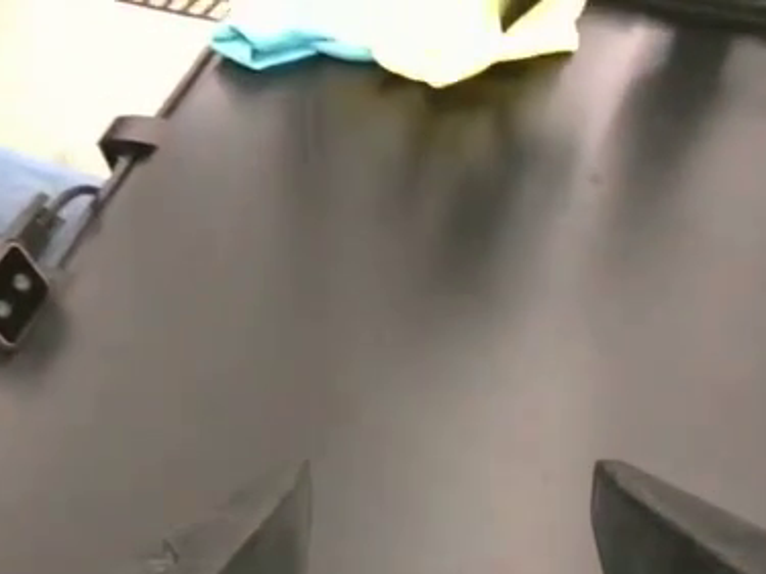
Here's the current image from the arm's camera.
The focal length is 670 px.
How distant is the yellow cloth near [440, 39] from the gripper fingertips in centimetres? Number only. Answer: 40.2
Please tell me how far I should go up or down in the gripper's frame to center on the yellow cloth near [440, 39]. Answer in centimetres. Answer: up: 10.7
